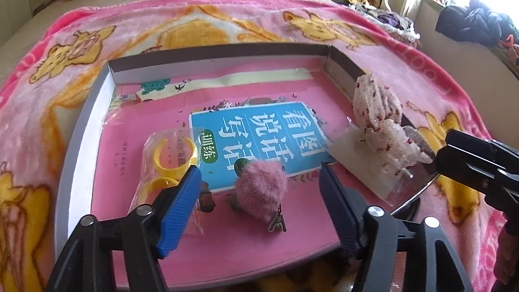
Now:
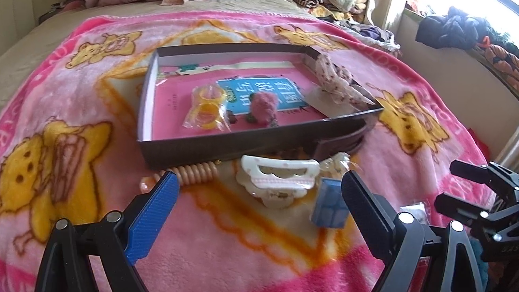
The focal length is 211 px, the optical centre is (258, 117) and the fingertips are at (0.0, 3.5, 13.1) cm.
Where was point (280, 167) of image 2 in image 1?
out of view
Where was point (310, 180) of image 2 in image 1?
out of view
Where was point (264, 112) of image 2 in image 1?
[262, 208]
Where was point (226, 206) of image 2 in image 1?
out of view
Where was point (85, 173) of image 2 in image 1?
[30, 271]
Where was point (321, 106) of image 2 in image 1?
[356, 165]
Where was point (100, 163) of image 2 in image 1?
[41, 258]
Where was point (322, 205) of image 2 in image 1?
out of view
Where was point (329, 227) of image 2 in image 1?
out of view
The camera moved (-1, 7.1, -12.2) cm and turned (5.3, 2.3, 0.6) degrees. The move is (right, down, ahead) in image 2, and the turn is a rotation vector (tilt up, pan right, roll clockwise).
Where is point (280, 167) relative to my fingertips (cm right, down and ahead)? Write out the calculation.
Match in image 1: out of view, so can't triangulate
Estimated depth ≈ 18.1 cm
Right of the camera = (x - centre x) * depth / focal length = (280 - 258) * 18.1 / 211 = 1.9 cm
Down from the camera = (y - centre y) * depth / focal length = (167 - 117) * 18.1 / 211 = 4.3 cm
From the fingertips = (right, down, depth) - fingertips = (1.9, 4.3, 18.1) - (0.0, 3.5, 13.1) = (1.9, 0.8, 5.0) cm
If I closed now, would that point be between the fingertips? no
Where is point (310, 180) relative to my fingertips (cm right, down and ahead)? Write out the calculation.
Match in image 1: out of view, so can't triangulate
Estimated depth ≈ 18.1 cm
Right of the camera ≈ 4.7 cm
Down from the camera ≈ 5.7 cm
From the fingertips = (right, down, depth) - fingertips = (4.7, 5.7, 18.1) - (0.0, 3.5, 13.1) = (4.7, 2.2, 5.0) cm
If I closed now, would that point be between the fingertips? no
